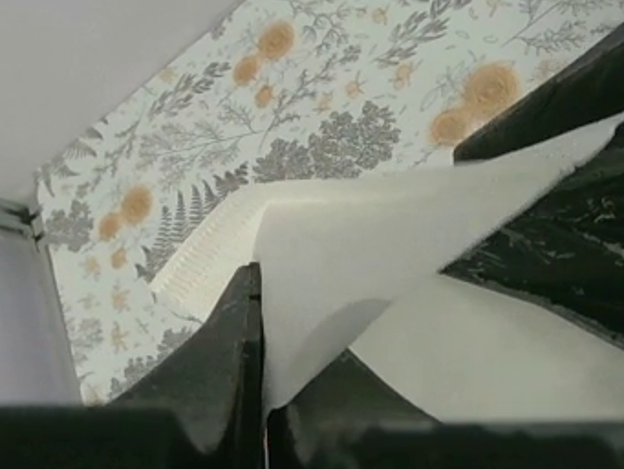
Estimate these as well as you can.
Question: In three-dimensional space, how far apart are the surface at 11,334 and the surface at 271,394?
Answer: I'd say 75.2 cm.

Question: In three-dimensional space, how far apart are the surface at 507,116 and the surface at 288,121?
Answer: I'd say 49.1 cm.

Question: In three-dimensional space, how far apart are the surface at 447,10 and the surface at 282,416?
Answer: I'd say 55.9 cm.

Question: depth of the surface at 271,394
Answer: Roughly 8.4 cm.

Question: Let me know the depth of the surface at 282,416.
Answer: Roughly 7.7 cm from the viewpoint.

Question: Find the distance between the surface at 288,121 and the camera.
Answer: Looks like 64.4 cm.

